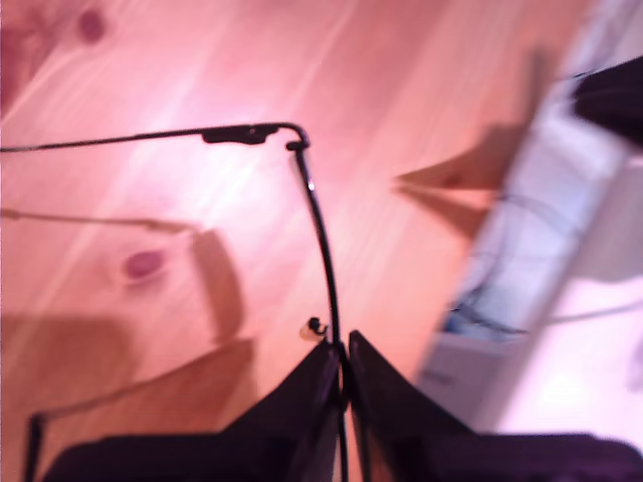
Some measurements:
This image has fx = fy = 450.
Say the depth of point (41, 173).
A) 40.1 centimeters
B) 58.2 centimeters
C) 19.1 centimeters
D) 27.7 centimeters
C) 19.1 centimeters
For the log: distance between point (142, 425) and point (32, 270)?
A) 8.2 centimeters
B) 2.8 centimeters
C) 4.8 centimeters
A) 8.2 centimeters
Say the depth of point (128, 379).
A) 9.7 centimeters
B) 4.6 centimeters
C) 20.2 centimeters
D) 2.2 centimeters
C) 20.2 centimeters
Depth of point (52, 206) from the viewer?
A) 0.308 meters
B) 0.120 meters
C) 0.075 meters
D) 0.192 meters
D) 0.192 meters
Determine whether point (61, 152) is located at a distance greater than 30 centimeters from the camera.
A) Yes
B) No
B) No
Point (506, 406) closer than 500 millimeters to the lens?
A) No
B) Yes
B) Yes
